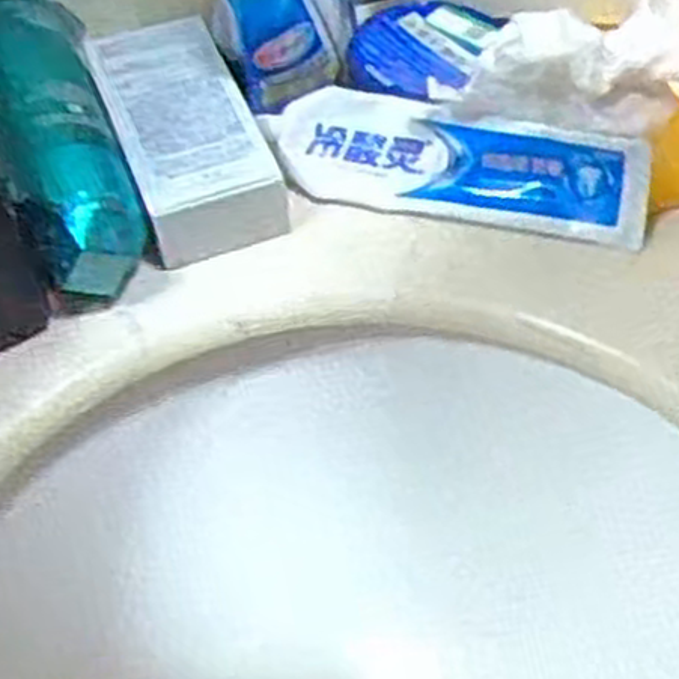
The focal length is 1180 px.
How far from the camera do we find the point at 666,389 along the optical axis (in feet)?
1.382

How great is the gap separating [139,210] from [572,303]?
0.165 meters

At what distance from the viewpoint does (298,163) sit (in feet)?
1.560

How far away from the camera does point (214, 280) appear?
45.6 cm

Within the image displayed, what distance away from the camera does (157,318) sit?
0.443m

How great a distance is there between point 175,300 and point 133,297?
1.5cm

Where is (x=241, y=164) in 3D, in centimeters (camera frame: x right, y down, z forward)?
(-3.6, -6.6, 44.7)

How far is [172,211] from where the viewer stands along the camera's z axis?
0.441m

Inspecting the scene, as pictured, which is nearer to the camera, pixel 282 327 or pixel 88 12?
pixel 282 327

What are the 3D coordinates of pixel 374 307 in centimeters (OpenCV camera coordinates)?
(1.3, -1.2, 45.5)

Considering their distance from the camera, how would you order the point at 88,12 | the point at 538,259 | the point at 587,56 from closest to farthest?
1. the point at 587,56
2. the point at 538,259
3. the point at 88,12

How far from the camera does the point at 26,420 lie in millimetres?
430

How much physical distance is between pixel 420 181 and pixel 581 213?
6.6 cm

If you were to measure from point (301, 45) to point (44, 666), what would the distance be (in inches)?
10.39

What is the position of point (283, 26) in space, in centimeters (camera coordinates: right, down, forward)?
(-2.2, -12.5, 47.0)

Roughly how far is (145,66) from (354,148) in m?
0.092

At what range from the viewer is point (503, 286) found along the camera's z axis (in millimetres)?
450

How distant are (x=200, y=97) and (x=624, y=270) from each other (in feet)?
0.592

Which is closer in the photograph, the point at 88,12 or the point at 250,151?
the point at 250,151

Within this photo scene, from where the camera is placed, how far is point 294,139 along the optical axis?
1.568 ft

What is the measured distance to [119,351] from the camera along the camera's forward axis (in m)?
0.437

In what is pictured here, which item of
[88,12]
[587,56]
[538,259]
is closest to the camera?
[587,56]
